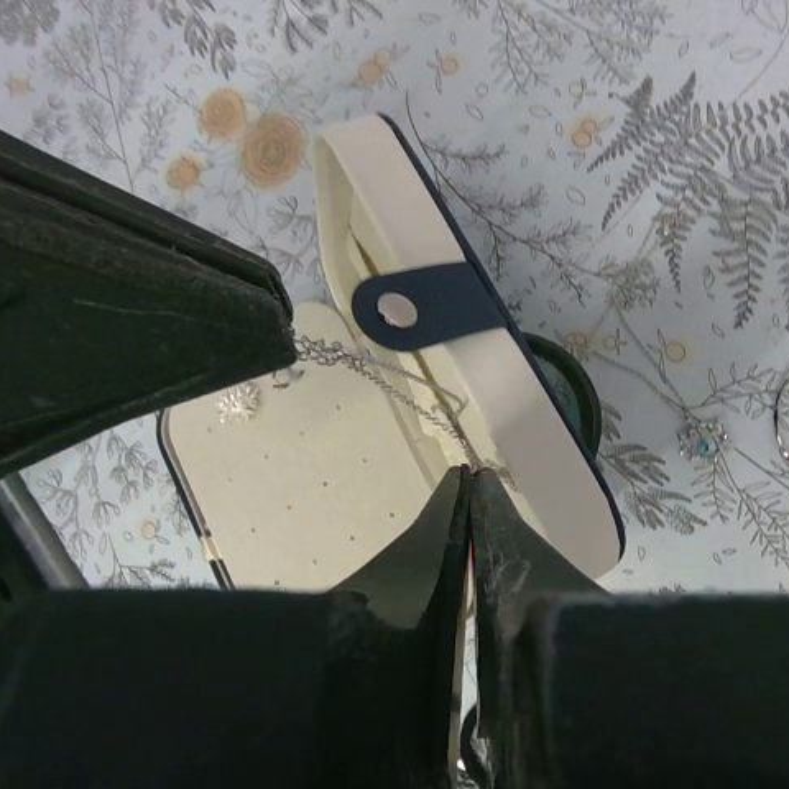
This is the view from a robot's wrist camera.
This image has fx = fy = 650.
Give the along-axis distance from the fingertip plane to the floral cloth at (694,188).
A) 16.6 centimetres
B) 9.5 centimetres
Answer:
A)
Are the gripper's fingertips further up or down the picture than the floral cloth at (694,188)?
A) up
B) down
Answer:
B)
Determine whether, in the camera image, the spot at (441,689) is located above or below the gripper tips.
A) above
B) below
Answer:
B)
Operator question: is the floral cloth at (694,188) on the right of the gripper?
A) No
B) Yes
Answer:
B)
